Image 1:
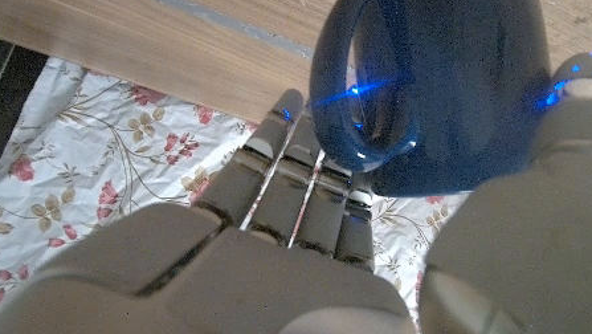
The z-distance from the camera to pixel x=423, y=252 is 54 cm.
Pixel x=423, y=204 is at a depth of 57 cm.
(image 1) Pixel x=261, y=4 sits 28 cm from the camera.
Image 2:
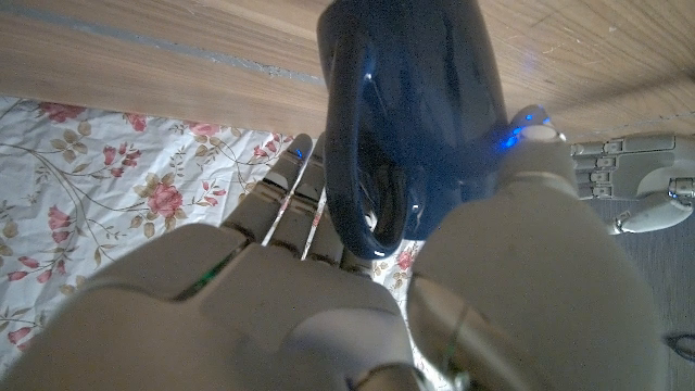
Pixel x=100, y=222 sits 42 cm from the camera.
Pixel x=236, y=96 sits 36 cm from the camera.
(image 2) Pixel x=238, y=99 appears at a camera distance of 37 cm.
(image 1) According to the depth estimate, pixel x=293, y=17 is 28 cm from the camera.
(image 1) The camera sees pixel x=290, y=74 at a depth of 37 cm.
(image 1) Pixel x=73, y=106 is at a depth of 53 cm.
